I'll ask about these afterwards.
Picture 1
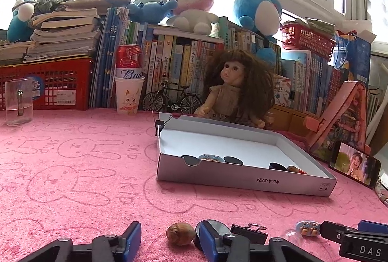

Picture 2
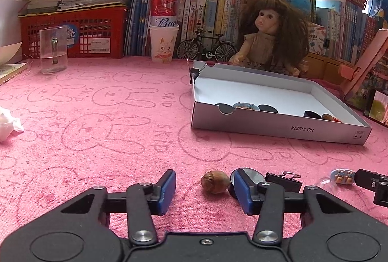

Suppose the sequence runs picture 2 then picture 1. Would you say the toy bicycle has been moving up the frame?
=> No
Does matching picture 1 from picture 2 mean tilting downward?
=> No
